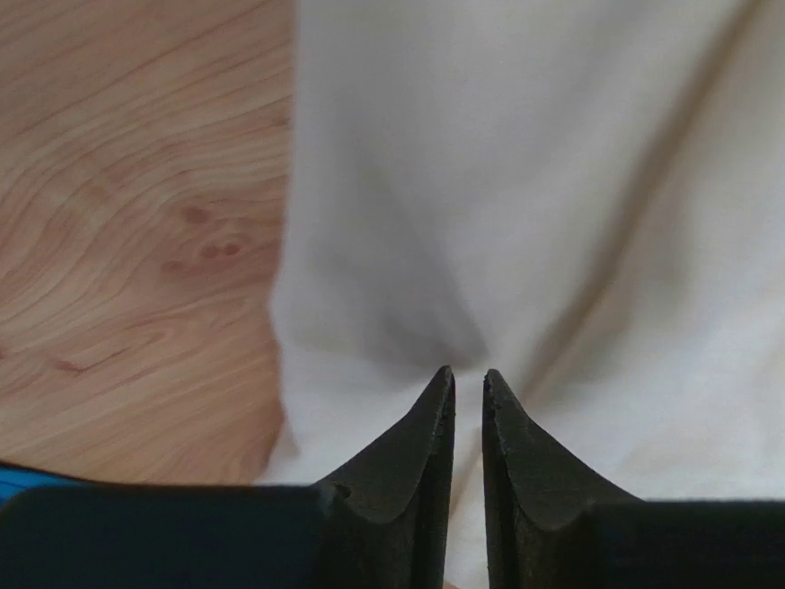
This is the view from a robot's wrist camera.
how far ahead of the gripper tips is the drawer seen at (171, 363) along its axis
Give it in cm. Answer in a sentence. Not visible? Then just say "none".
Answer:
none
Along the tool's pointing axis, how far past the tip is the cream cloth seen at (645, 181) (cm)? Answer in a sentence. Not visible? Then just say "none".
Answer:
Moving straight along its axis, the tool tip reaches the level of the cream cloth seen at (645, 181) after 2.3 centimetres.
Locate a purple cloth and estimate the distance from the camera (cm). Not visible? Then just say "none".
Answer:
none
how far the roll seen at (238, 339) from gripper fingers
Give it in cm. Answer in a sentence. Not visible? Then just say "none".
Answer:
none
